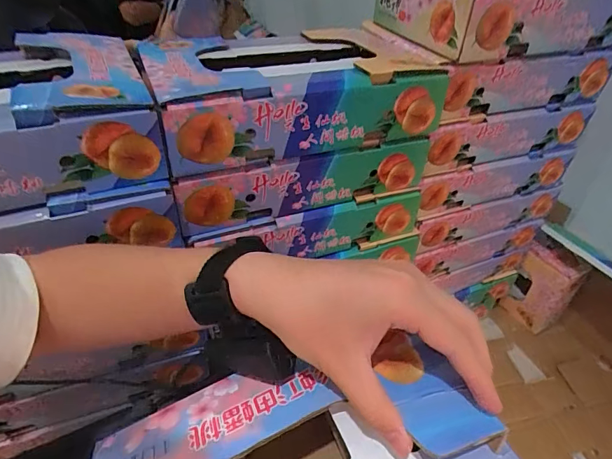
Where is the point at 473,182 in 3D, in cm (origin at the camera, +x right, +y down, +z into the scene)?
(32.9, -9.2, 79.2)

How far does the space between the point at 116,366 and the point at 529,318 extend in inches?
43.08

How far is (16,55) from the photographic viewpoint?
1.884 feet

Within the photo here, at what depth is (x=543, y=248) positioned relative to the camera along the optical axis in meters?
1.088

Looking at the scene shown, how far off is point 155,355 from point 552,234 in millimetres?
995

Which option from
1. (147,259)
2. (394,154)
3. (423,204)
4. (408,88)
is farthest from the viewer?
(423,204)

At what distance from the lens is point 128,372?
0.620m

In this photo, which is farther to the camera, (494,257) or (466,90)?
(494,257)

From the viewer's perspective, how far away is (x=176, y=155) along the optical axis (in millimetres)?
482

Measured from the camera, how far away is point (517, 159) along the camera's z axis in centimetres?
81.1

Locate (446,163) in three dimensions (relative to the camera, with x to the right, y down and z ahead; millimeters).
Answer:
(255, -120, 730)

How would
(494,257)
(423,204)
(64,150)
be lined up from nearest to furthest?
1. (64,150)
2. (423,204)
3. (494,257)

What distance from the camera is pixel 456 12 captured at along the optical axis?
592 mm

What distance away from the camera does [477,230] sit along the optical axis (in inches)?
34.77

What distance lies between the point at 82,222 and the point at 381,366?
0.376m

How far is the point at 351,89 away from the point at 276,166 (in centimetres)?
14.1

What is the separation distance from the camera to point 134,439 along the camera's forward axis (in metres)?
0.274

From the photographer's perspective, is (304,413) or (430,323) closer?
(430,323)

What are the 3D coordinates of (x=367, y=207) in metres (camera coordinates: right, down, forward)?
(0.101, -0.036, 0.660)

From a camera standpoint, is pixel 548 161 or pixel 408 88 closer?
pixel 408 88

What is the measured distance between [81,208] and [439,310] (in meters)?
0.409

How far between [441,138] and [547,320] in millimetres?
762

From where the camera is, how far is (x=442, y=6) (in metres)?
0.633
